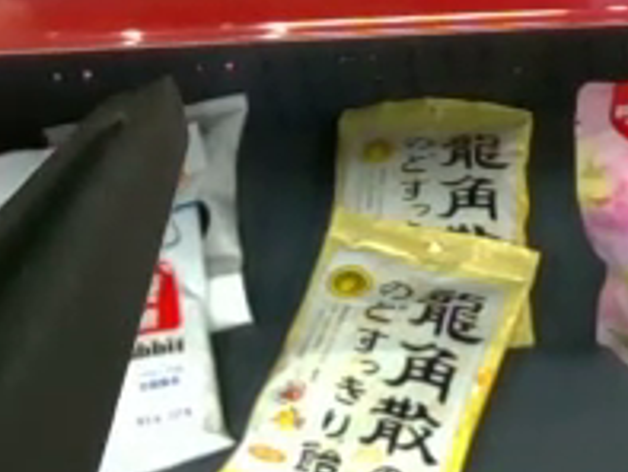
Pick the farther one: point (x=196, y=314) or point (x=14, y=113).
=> My answer is point (x=14, y=113).
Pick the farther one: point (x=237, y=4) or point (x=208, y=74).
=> My answer is point (x=208, y=74).
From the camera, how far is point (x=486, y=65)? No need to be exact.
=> 69 cm.
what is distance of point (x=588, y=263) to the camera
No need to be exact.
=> 65 cm from the camera.
